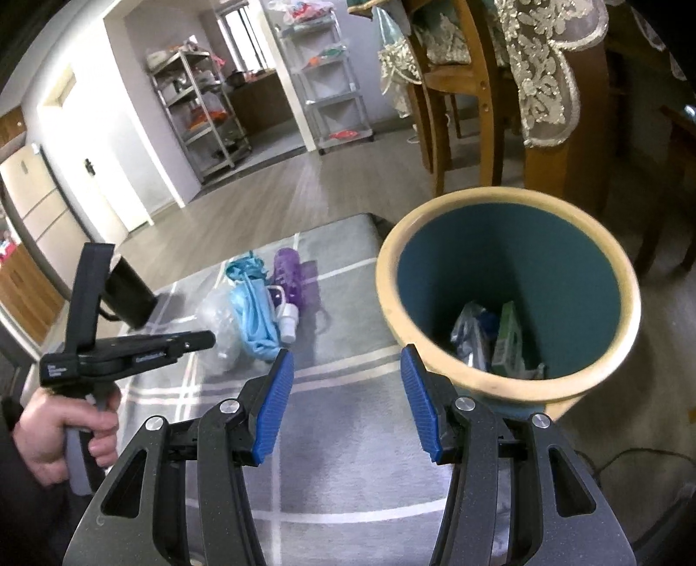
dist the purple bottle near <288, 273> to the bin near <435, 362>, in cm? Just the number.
18.4
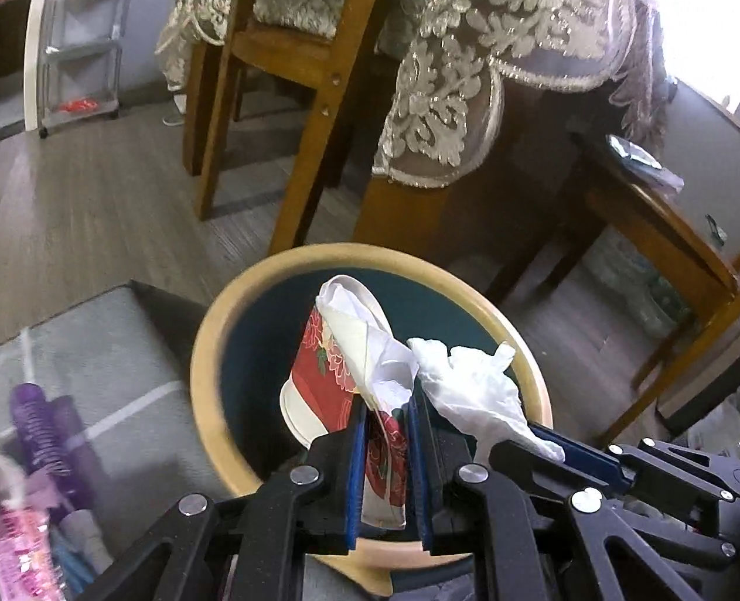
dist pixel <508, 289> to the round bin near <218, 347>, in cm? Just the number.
59.2
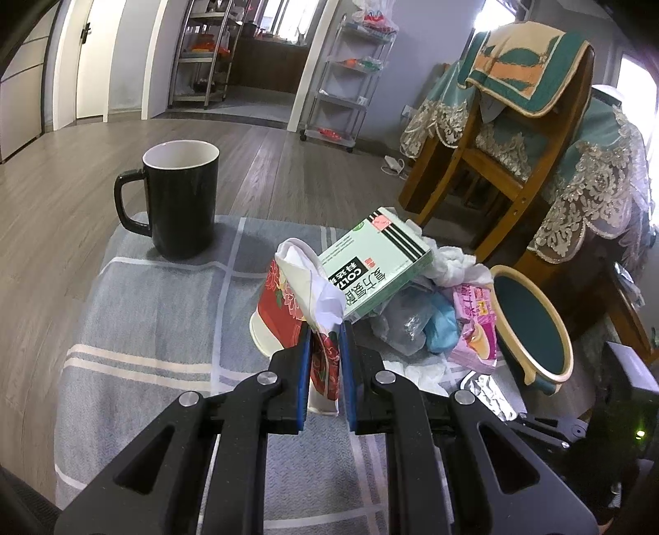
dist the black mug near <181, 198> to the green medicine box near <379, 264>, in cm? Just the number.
19.1
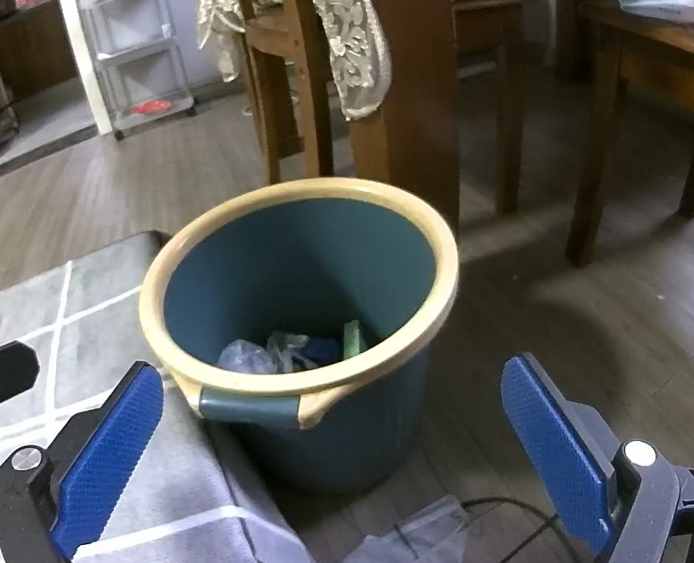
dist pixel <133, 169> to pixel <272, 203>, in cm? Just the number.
102.0
